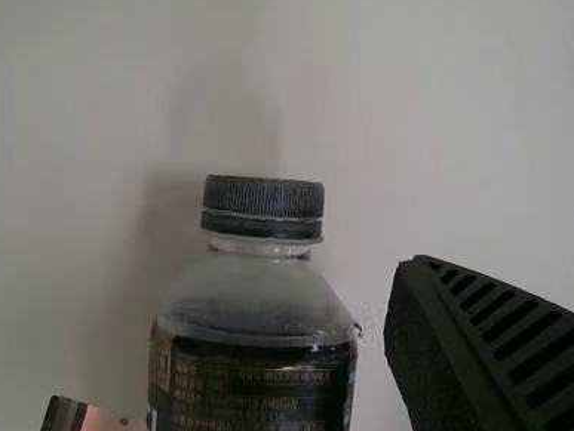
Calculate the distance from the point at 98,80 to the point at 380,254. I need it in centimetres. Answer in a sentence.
The point at 98,80 and the point at 380,254 are 12.7 cm apart.
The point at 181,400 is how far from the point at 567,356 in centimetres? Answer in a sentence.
The real-world distance between the point at 567,356 and the point at 181,400 is approximately 10.1 cm.
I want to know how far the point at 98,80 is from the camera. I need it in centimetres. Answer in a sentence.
From where the picture was taken, the point at 98,80 is about 21.3 cm away.
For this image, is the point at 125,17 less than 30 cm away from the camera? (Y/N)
Y
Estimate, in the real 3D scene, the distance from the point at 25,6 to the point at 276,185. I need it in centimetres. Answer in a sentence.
A string stretched from the point at 25,6 to the point at 276,185 would measure 12.4 cm.
